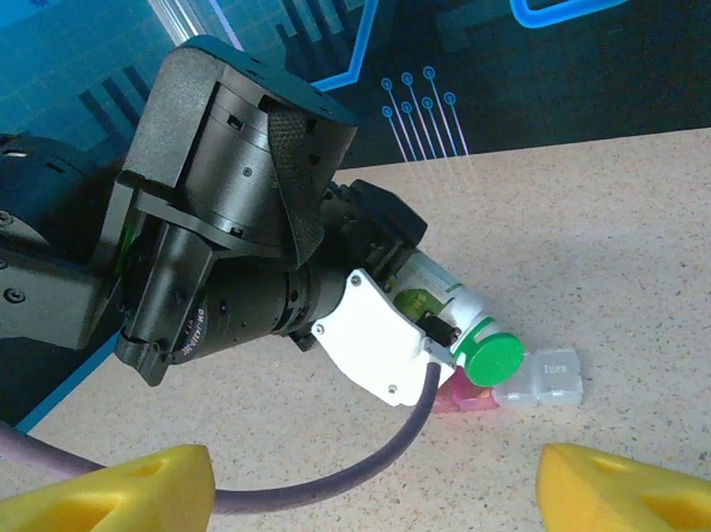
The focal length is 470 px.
If you swept your gaze across the photo from one side edge to the other, which edge, right or left, should you start from to reach the green cap located at (493,359) as early as possible?
A) left
B) right
B
To bring the green cap located at (493,359) and the gripper together by moving only the green cap located at (493,359), which way should it go in the camera view: right or left?
A) right
B) left
B
